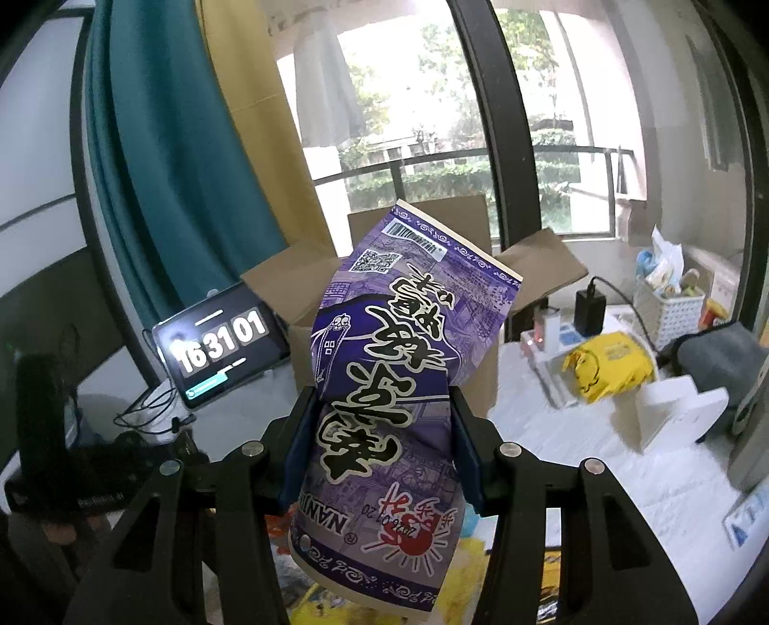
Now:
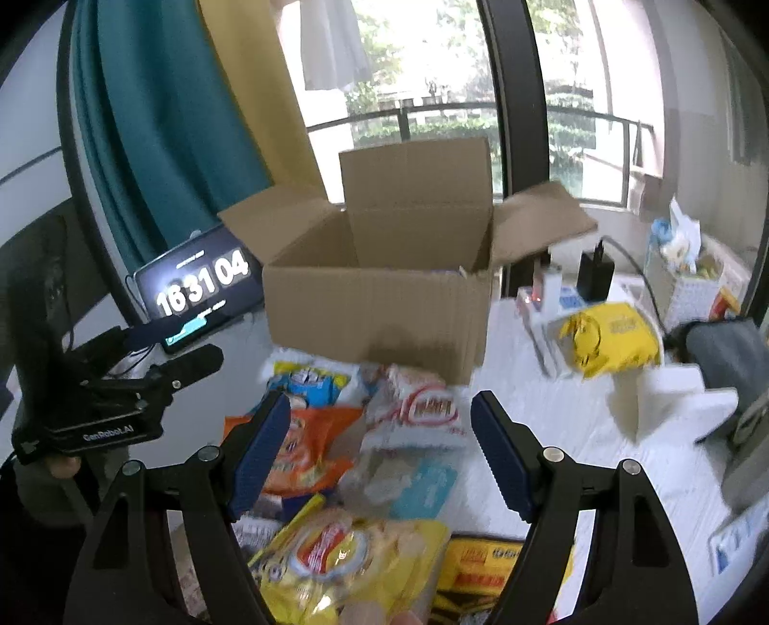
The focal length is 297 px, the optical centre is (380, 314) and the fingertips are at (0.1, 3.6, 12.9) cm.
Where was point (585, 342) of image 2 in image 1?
[585, 371]
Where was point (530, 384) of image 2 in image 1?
[540, 415]
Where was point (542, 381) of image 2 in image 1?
[550, 411]
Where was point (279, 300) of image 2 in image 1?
[305, 359]
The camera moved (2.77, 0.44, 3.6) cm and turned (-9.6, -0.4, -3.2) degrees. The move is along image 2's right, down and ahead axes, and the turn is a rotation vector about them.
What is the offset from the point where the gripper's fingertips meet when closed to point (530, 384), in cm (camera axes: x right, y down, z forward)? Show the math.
Same point in image 1: (540, 415)
Lens distortion: too large to triangulate
Estimated depth ≈ 29.3 cm
Right of the camera ≈ 16.7 cm
Down from the camera ≈ 7.7 cm
Offset = (right, down, depth) - fingertips = (16.7, 7.7, 29.3) - (0.1, 3.6, 12.9) = (16.6, 4.1, 16.4) cm
Would the fingertips close on that exact spot? no
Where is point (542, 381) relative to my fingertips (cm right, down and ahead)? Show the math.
Same point in image 1: (550, 411)
Lens distortion: too large to triangulate
Estimated depth ≈ 29.3 cm
Right of the camera ≈ 18.2 cm
Down from the camera ≈ 7.5 cm
Offset = (right, down, depth) - fingertips = (18.2, 7.5, 29.3) - (0.1, 3.6, 12.9) = (18.1, 3.9, 16.4) cm
Would the fingertips close on that exact spot? no
